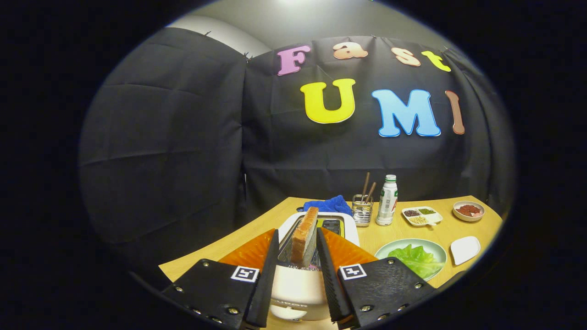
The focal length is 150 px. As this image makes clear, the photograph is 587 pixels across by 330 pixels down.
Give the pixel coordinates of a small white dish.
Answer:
(464, 250)

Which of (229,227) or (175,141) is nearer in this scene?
(175,141)

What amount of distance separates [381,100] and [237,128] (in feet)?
2.697

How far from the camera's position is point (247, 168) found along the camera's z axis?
904 mm

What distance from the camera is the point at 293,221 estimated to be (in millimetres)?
246

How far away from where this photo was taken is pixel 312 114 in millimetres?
714

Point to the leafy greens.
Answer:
(415,259)

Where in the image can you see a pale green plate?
(438,250)

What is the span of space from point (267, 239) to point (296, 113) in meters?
0.753

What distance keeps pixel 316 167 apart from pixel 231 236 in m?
0.528

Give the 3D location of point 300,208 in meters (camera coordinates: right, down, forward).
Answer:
(0.014, 0.178, 0.603)

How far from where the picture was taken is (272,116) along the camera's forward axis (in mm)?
790

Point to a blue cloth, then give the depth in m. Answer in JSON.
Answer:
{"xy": [328, 204], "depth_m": 0.528}

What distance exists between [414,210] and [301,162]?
60.5cm

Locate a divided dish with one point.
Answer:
(422, 215)

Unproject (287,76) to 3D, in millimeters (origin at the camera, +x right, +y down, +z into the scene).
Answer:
(-59, -649, 731)

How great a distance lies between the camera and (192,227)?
593mm

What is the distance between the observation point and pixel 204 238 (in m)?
0.646

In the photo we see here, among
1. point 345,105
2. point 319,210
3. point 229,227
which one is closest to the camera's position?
point 319,210

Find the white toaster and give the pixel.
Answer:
[298,284]

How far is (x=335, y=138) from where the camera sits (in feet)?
2.272

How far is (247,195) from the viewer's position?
0.942 metres

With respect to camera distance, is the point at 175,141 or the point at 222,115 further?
the point at 222,115
